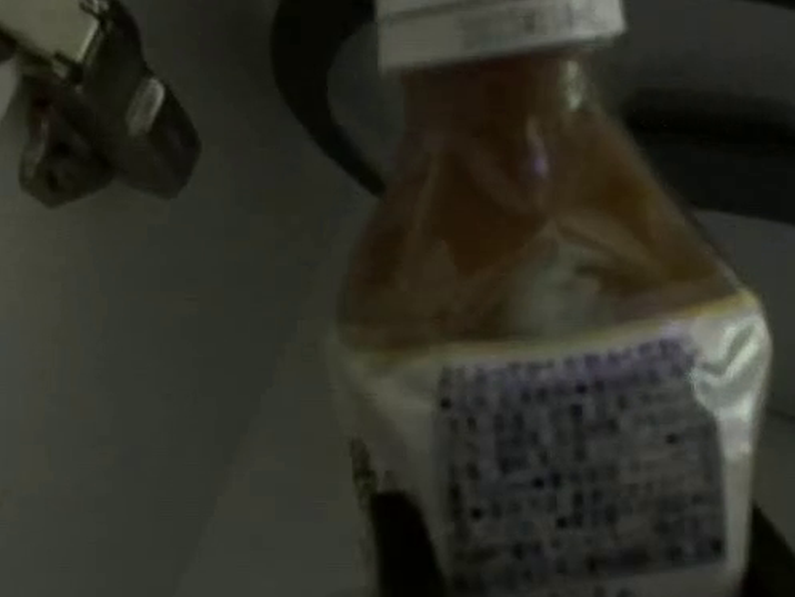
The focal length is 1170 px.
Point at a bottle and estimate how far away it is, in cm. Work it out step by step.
Location: (547, 351)
Edge pixels: (330, 340), (768, 357)
Size in the image = √((768 − 330)² + (357 − 340)²) = 438 px
Actual size ≈ 5.4 cm
Distance from the camera = focal length × actual size / size in the image = 1170 × 5.4 / 438 = 14.4 cm
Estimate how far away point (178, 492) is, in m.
0.449
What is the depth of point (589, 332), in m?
0.138
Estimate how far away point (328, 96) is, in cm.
35.2
